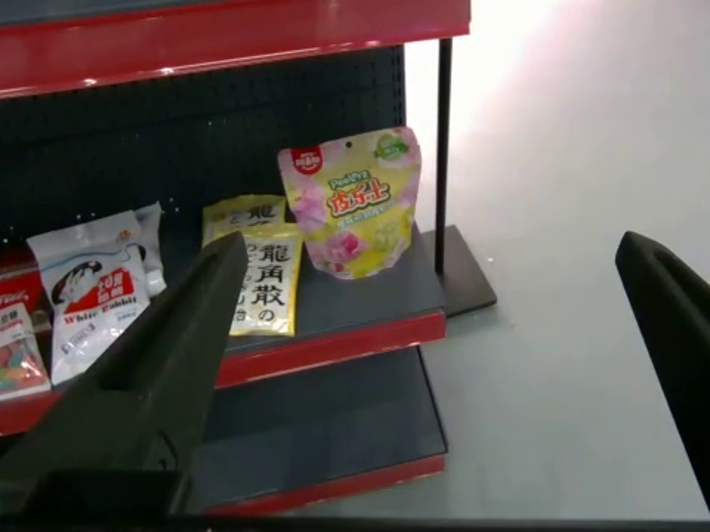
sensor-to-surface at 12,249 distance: 804 mm.
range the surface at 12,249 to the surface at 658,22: 2470 mm.
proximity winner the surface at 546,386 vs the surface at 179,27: The surface at 179,27.
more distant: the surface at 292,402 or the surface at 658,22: The surface at 658,22.
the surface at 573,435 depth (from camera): 1028 mm.
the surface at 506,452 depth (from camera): 1015 mm.
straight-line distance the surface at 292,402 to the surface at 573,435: 613 mm.
